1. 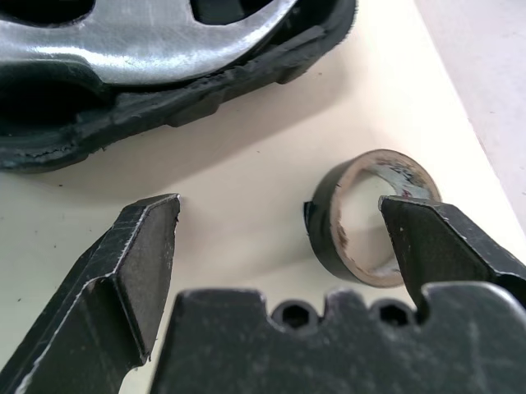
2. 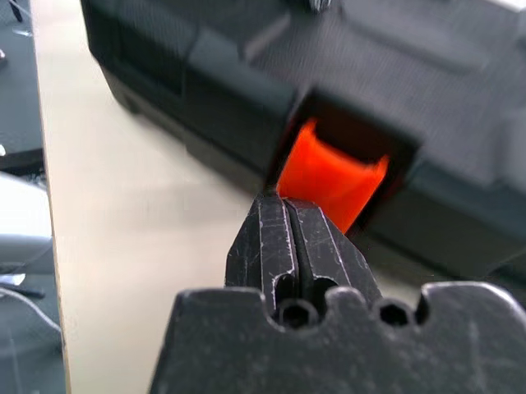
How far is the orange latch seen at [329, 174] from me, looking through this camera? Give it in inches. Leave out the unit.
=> 3.8
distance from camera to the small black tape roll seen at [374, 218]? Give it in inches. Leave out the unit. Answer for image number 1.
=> 4.8
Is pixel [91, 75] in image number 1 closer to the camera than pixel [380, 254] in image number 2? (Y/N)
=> Y
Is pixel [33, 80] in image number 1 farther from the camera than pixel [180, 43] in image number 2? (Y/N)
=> N
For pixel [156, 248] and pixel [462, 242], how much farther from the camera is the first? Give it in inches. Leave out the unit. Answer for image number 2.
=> 1.2
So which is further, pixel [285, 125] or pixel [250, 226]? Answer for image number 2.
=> pixel [285, 125]
